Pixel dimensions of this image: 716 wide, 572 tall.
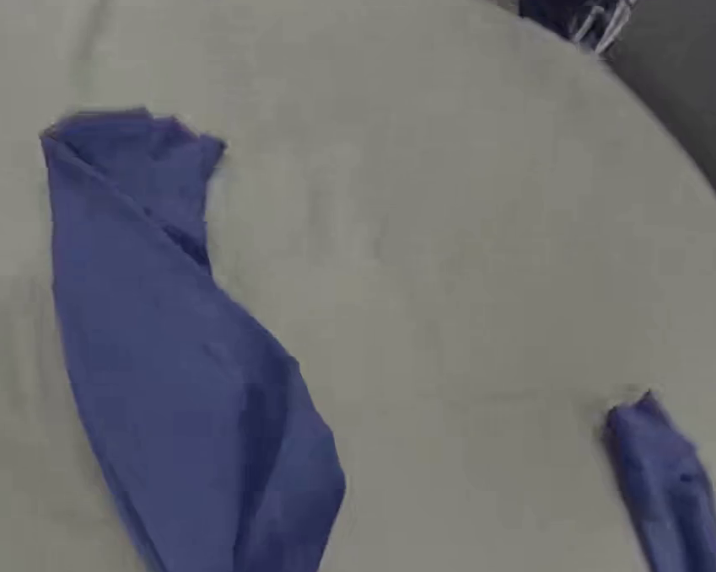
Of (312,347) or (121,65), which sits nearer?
(312,347)

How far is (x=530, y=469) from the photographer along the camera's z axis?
0.236 m

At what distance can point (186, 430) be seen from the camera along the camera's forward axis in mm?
131

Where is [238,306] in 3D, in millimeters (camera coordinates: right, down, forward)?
(-42, 7, 165)

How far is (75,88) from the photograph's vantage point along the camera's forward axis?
11.04 inches

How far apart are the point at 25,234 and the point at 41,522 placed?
142 millimetres

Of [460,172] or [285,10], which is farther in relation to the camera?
[285,10]

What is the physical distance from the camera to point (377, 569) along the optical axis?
0.173 metres

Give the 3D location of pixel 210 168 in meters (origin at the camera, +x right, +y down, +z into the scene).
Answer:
(-0.076, -0.066, 0.252)

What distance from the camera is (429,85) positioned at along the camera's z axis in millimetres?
471

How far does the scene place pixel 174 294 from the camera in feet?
0.514

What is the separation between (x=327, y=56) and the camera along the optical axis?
430 millimetres

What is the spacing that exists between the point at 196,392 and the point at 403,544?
0.113 m

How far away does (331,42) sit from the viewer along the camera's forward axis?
1.502ft

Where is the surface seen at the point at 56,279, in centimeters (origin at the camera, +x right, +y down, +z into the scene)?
(-11.5, -0.7, 16.2)

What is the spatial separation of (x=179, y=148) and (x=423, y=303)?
15.3 cm

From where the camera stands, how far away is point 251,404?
145mm

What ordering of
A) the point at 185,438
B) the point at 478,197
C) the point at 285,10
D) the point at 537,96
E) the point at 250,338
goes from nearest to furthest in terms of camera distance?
the point at 185,438
the point at 250,338
the point at 478,197
the point at 285,10
the point at 537,96

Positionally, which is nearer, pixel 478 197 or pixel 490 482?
pixel 490 482

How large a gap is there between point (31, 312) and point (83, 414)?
0.067 m

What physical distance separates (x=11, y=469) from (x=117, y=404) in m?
0.061

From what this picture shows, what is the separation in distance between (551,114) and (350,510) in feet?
1.890

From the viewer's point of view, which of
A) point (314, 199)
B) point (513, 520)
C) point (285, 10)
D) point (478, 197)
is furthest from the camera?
point (285, 10)
